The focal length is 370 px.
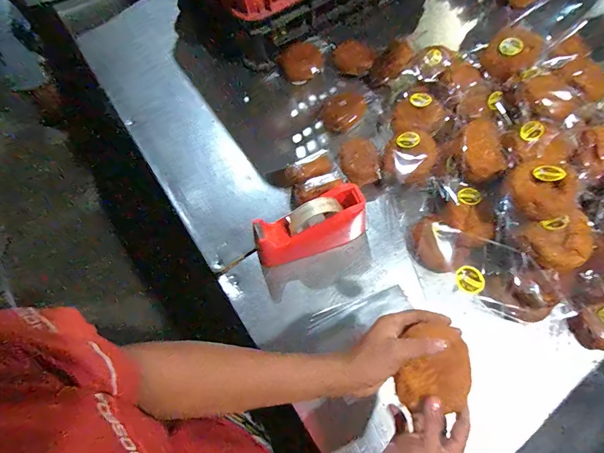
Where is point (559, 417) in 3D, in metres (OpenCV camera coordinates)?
(0.413, 0.305, 0.582)

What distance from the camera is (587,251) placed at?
1.763 ft

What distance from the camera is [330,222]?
0.631m

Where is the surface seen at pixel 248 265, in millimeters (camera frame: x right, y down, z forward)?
(-102, 74, 709)

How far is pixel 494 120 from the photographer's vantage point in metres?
0.654

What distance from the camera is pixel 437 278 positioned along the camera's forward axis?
0.650 m

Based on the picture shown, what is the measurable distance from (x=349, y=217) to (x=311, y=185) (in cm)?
8.9

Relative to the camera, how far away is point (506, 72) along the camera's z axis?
0.697 metres

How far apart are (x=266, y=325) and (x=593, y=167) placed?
630 mm

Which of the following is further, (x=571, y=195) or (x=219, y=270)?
(x=219, y=270)

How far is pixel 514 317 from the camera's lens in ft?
2.083

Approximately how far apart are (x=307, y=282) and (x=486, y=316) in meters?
0.320

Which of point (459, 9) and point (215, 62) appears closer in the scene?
point (215, 62)

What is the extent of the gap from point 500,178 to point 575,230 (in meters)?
0.134

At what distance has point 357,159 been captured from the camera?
0.741 m

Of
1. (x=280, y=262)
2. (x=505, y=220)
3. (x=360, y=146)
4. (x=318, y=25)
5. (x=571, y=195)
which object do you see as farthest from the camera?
(x=318, y=25)

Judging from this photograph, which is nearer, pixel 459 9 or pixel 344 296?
pixel 344 296

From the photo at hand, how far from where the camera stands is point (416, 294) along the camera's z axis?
2.143 feet

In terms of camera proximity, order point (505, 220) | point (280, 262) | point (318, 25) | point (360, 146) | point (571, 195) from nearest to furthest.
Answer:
1. point (571, 195)
2. point (505, 220)
3. point (280, 262)
4. point (360, 146)
5. point (318, 25)

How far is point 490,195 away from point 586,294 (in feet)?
0.736

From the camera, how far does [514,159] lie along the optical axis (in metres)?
0.604

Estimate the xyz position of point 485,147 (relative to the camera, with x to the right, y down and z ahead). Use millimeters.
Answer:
(317, -136, 631)

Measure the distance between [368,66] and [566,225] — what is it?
20.86 inches
